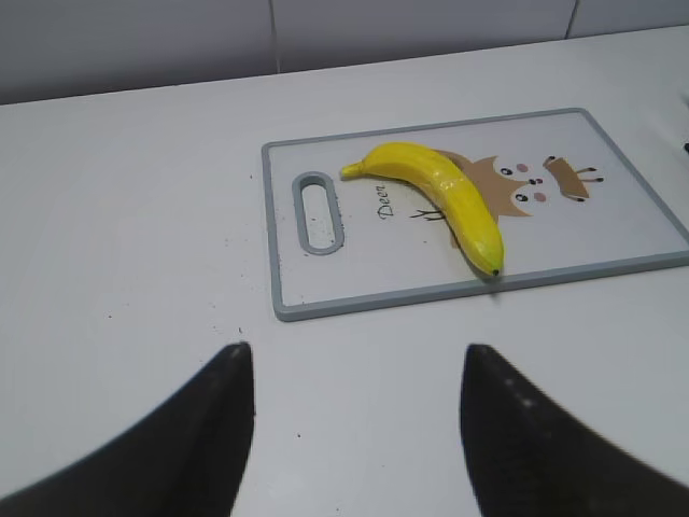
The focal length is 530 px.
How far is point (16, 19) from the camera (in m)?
0.610
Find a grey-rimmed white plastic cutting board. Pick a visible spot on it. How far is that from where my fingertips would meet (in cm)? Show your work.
Where the fingertips would meet: pixel (357, 385), depth ≈ 12.0 cm
Grey-rimmed white plastic cutting board: pixel (283, 231), depth ≈ 48.3 cm
Ahead = object depth − fingertip depth = 48.3 − 12.0 = 36.3 cm
Right of the fingertips ≈ -6.1 cm
Down from the fingertips ≈ -4.3 cm
Distance = √(ahead² + right² + down²) = √(36.3² + (-6.1)² + (-4.3)²) = 37.1 cm
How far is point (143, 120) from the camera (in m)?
0.606
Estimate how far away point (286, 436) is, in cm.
35.9
